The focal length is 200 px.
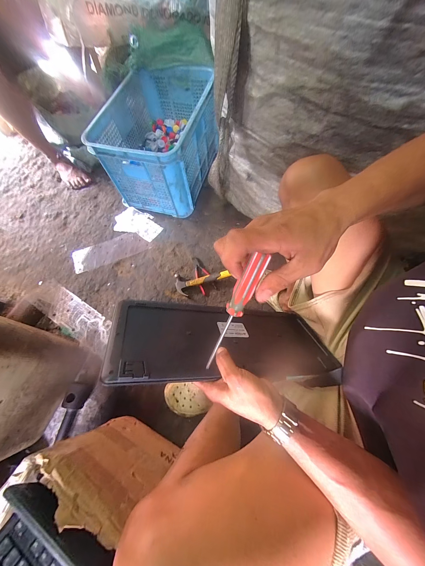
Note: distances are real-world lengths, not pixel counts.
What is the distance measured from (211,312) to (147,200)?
0.664 meters

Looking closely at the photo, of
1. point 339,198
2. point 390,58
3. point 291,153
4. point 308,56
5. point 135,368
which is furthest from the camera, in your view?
point 291,153

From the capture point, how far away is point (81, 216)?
3.095ft

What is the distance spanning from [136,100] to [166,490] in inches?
48.16

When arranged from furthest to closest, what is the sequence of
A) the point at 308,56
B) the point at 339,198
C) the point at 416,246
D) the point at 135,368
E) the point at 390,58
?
1. the point at 416,246
2. the point at 308,56
3. the point at 390,58
4. the point at 135,368
5. the point at 339,198

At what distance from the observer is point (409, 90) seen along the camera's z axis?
1.055 feet

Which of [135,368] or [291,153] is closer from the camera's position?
[135,368]

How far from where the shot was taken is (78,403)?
589mm

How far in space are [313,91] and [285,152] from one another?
139 millimetres

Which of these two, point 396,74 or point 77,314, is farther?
point 77,314

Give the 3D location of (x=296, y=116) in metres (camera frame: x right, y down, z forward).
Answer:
(0.179, -0.354, 0.436)

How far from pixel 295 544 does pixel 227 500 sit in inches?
2.99

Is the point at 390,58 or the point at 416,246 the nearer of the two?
the point at 390,58

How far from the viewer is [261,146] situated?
0.570 metres

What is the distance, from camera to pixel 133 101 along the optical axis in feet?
2.837

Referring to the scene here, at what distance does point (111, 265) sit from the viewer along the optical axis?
0.830m

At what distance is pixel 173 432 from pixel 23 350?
459mm

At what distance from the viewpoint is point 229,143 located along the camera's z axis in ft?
2.210

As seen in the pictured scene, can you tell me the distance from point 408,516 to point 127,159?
934 mm

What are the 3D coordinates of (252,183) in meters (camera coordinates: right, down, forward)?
(0.136, -0.339, 0.695)

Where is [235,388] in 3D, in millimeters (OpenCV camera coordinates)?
(31, 143, 277)

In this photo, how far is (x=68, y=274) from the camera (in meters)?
0.801

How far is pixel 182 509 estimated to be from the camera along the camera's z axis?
225 mm
